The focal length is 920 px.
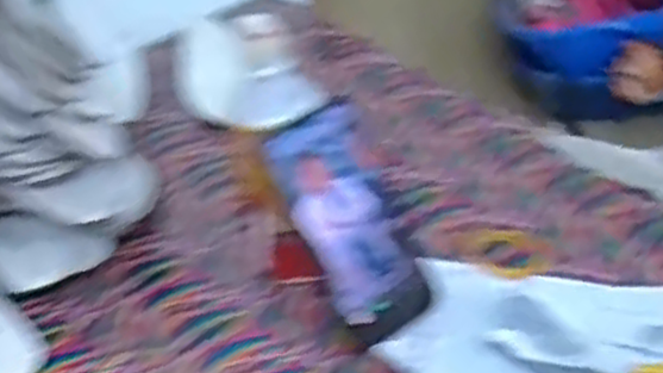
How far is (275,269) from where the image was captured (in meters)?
0.682

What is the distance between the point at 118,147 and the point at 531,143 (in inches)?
13.66

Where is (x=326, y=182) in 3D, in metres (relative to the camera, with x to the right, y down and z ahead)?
(-0.003, -0.002, 0.612)

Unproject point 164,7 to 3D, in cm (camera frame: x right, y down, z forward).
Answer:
(-19.9, -21.3, 111.5)

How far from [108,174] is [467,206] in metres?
0.285

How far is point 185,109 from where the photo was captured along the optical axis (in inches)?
35.66

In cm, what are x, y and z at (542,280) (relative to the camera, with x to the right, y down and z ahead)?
(15.1, 6.8, 65.5)

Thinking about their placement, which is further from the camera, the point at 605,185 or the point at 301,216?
the point at 605,185

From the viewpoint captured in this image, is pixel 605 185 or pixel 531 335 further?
pixel 605 185

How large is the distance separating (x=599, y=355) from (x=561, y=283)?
7.2cm

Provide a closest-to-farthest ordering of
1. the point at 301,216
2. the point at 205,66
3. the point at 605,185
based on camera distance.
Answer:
the point at 301,216
the point at 605,185
the point at 205,66

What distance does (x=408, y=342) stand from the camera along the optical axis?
2.034ft

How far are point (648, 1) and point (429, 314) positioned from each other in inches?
66.66

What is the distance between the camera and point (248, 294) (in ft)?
2.228

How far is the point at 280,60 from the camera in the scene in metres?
0.606

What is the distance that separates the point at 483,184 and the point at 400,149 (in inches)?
4.17

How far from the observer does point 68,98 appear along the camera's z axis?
66.9 cm

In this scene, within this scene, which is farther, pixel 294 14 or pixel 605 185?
pixel 294 14

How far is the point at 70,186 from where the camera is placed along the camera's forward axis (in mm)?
694

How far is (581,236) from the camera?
2.294ft

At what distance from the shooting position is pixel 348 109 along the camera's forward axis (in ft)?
2.066

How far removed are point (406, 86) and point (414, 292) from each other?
0.307 m

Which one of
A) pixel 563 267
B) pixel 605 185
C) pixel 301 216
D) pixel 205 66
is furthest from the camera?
pixel 205 66
